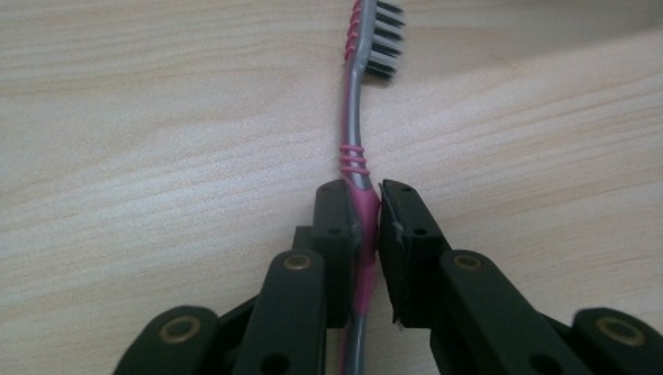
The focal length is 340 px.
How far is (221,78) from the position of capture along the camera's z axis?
116 mm

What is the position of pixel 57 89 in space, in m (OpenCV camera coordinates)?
(-0.091, -0.032, 0.111)

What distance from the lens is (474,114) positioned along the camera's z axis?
12.3 centimetres

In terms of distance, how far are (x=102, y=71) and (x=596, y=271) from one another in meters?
0.185

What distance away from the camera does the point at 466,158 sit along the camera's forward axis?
0.121 metres

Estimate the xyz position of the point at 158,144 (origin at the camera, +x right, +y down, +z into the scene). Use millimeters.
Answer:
(-57, -14, 112)

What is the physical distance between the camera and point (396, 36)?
0.401 feet

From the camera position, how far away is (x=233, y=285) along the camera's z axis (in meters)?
0.109

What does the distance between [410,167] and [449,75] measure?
3.8 centimetres

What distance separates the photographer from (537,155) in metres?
0.123

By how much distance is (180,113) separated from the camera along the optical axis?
11.4 centimetres

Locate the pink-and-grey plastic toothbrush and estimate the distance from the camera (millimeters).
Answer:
(358, 141), 106 millimeters

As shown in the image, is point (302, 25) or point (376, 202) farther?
point (302, 25)

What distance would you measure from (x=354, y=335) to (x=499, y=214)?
0.068 m

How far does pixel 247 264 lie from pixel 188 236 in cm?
2.1

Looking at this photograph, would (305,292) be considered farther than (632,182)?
No

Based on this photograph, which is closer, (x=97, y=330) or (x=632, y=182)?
(x=97, y=330)

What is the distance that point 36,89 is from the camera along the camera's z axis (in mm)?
111
